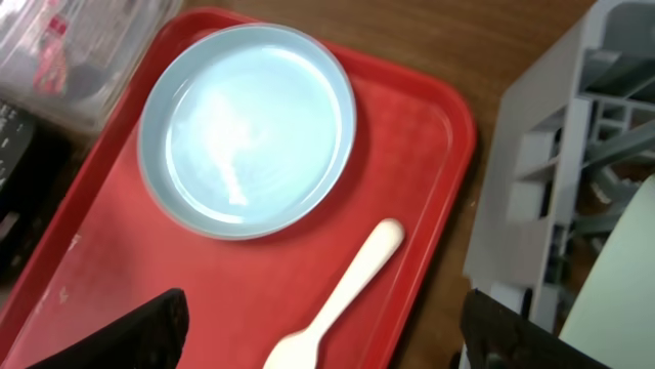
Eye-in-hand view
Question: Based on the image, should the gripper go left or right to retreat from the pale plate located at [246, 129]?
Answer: right

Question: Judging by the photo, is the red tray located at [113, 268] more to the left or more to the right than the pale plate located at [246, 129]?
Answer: left

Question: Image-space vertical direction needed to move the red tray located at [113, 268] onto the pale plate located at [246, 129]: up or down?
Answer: up

